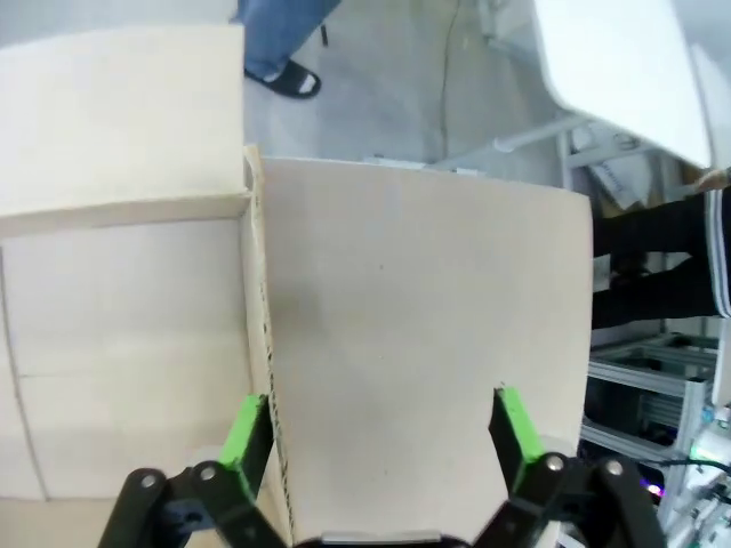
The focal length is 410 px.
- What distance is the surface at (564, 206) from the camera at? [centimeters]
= 46.7
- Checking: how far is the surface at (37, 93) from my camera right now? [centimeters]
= 18.3
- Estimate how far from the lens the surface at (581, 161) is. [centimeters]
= 151.1
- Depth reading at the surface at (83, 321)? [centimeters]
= 28.1
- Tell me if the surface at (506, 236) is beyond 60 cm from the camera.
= no
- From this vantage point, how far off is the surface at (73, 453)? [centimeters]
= 27.7
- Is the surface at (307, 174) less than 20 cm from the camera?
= no
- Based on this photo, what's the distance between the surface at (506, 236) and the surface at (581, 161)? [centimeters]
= 138.7
